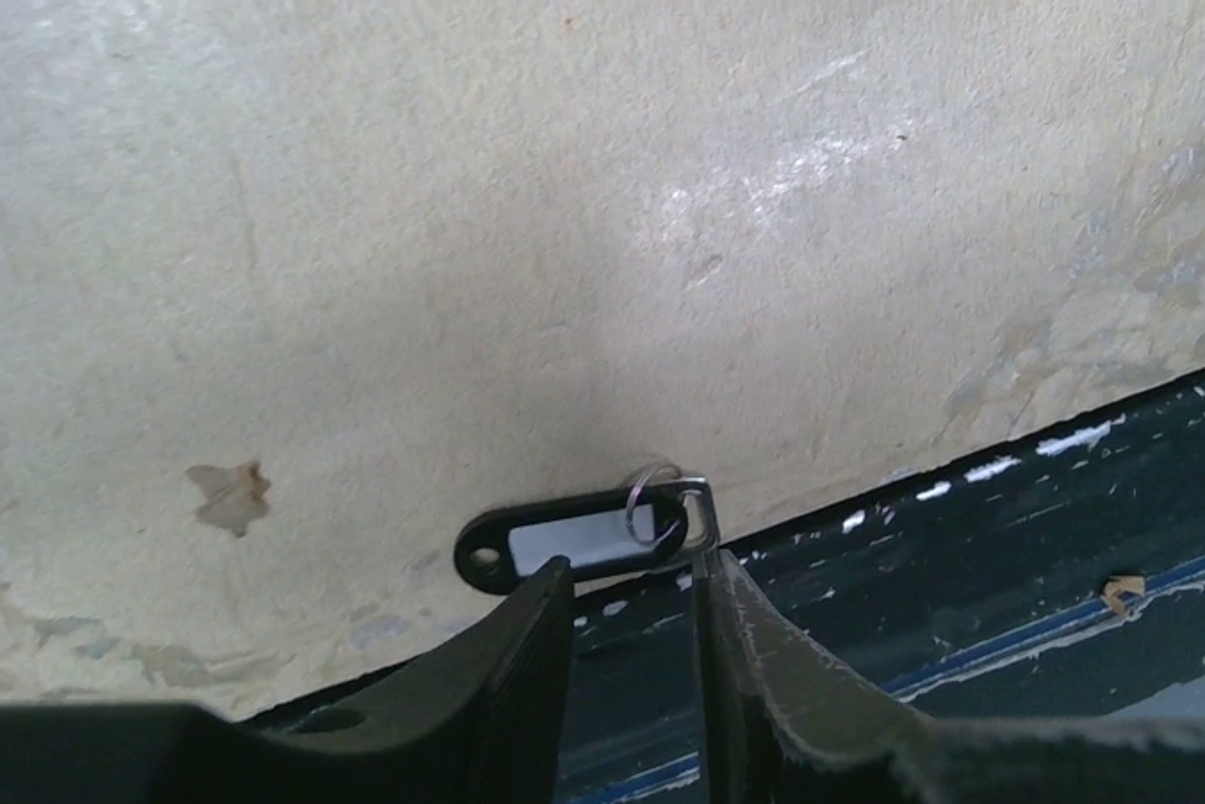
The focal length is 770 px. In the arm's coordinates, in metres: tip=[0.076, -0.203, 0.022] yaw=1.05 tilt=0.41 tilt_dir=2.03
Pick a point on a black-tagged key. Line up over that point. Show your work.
Black-tagged key: pixel (580, 535)
Spot straight below the gripper: (628, 516)
Error right in the image ≈ -0.011 m
Error up in the image ≈ -0.004 m
Image right, in the arm's axes = (cos(yaw), sin(yaw)) = (cos(1.05), sin(1.05)) = (0.498, 0.867)
Image up, in the arm's axes = (-sin(yaw), cos(yaw)) = (-0.867, 0.498)
Move = error right · image right + error up · image up = -0.011 · (0.498, 0.867) + (-0.004) · (-0.867, 0.498) = (-0.002, -0.012) m
Goal = tip + move = (0.076, -0.203) + (-0.002, -0.012) = (0.074, -0.215) m
Distance to move = √((-0.002)² + (-0.012)²) = 0.012 m
Lined up before moving (within 0.02 m)? 0.012 < 0.02, so yes
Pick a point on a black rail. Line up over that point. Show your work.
Black rail: pixel (1075, 535)
Spot straight below the gripper: (628, 516)
Error right in the image ≈ 0.117 m
Error up in the image ≈ -0.024 m
Image right, in the arm's axes = (cos(yaw), sin(yaw)) = (cos(1.05), sin(1.05)) = (0.498, 0.867)
Image up, in the arm's axes = (-sin(yaw), cos(yaw)) = (-0.867, 0.498)
Move = error right · image right + error up · image up = 0.117 · (0.498, 0.867) + (-0.024) · (-0.867, 0.498) = (0.079, 0.089) m
Goal = tip + move = (0.076, -0.203) + (0.079, 0.089) = (0.155, -0.114) m
Distance to move = √(0.079² + 0.089²) = 0.119 m
Lined up before moving (within 0.02 m)? 0.119 ≥ 0.02, so no
